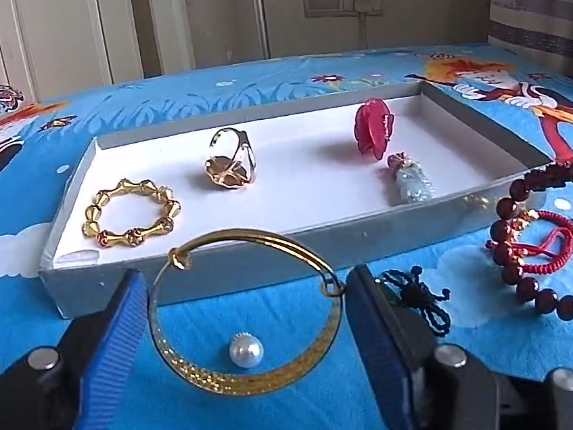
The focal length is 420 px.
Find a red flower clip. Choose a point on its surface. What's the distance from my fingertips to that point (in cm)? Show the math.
Where the fingertips would meet: pixel (246, 282), depth ≈ 13.1 cm
Red flower clip: pixel (371, 128), depth ≈ 27.6 cm
Forward = object depth − fingertip depth = 27.6 − 13.1 = 14.5 cm
Right of the fingertips ≈ 8.5 cm
Down from the fingertips ≈ -6.6 cm
Total distance = √(forward² + right² + down²) = √(14.5² + 8.5² + (-6.6)²) = 18.1 cm
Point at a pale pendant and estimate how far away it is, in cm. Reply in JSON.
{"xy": [411, 181], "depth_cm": 24.2}
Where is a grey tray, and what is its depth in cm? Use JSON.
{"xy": [204, 274], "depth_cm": 19.0}
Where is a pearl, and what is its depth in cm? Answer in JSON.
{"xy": [245, 348], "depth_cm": 15.8}
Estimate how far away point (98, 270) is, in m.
0.179
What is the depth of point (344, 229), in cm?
18.9
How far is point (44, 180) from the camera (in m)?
0.339
